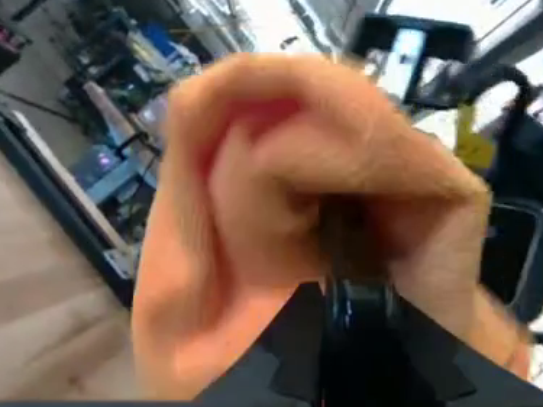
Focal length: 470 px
Query: Given 100 cm, is the spot at pixel <126, 202> nearer the camera than that? Format: JSON
Result: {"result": false}
Query: In terms of distance to the camera, which is greater: the spot at pixel <540, 280> or the spot at pixel <9, 199>? Format: JSON
Result: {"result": "spot at pixel <9, 199>"}
Query: Distance of the spot at pixel <122, 322> from camera < 100 cm? Format: JSON
Result: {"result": true}
